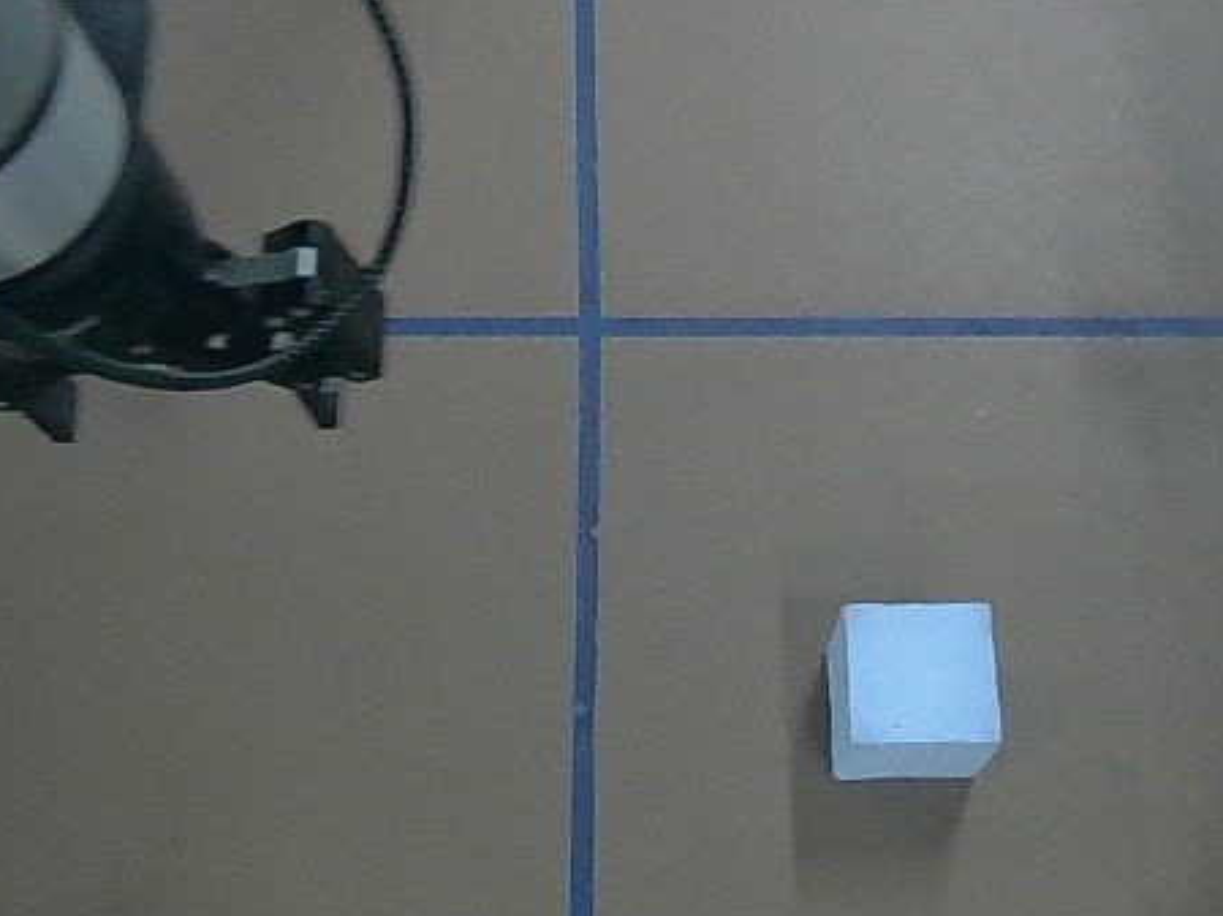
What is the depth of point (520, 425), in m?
0.881
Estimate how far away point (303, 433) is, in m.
0.879
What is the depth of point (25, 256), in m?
0.466
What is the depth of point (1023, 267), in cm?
91.6
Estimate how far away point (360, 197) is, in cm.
92.4
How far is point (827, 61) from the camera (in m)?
0.952
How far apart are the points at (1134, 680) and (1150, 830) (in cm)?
6.7
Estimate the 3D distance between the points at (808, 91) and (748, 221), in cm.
8.0
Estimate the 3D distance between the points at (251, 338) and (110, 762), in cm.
30.9
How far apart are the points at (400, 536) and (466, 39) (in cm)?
27.0
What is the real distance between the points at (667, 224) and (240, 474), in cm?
23.7
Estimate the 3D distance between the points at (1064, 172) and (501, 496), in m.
0.323
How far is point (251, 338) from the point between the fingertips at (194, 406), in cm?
7.7
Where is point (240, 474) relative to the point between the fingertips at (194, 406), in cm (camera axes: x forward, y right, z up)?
22.0, -2.9, -1.4
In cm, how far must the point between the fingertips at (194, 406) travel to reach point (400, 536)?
22.3
